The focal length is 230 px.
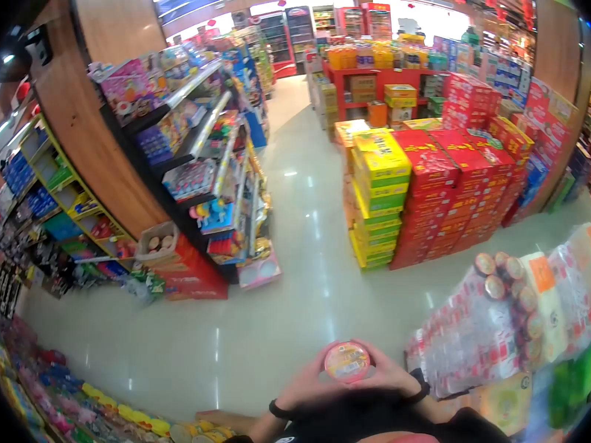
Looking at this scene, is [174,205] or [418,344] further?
[174,205]

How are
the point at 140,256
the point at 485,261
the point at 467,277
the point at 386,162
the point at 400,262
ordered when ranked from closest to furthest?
the point at 485,261 → the point at 467,277 → the point at 386,162 → the point at 140,256 → the point at 400,262

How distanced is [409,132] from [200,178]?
4.110ft

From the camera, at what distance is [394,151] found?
3.305 feet

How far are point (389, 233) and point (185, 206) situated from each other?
1.23 meters

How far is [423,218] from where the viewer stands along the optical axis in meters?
1.16

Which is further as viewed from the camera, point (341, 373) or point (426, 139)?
point (426, 139)

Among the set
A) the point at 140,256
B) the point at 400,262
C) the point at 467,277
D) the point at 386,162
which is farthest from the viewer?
the point at 400,262

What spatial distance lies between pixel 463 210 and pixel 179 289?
212.9 cm

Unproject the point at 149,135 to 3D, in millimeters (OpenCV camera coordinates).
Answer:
(-636, -368, 782)

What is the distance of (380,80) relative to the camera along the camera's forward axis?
227.7cm

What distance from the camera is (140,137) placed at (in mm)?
801

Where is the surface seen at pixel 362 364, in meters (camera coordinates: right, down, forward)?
(0.137, 0.299, 0.387)

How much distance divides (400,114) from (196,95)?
7.453 feet

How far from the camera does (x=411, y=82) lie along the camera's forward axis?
6.935ft

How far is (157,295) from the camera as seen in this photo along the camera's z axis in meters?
1.69

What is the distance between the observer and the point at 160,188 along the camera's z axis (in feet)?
3.47

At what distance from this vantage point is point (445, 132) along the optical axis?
4.247ft

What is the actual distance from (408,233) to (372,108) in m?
1.81

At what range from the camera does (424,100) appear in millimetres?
2228

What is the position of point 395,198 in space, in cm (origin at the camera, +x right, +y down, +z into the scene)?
(51.4, -11.6, 108.5)

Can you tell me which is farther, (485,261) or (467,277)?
(467,277)

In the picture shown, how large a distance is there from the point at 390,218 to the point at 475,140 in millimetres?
793
